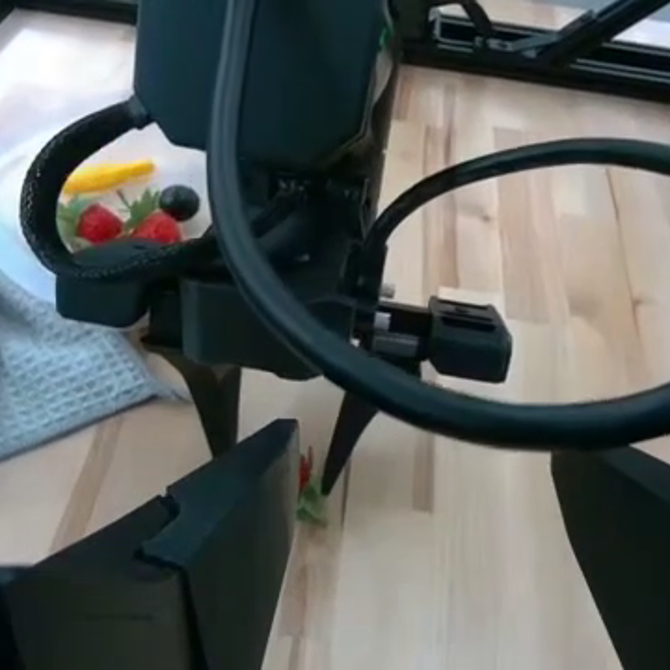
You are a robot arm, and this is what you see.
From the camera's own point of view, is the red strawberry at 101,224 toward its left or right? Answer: left
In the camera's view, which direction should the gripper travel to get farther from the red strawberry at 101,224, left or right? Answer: right
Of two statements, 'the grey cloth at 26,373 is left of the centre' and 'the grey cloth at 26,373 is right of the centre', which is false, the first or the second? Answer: the second
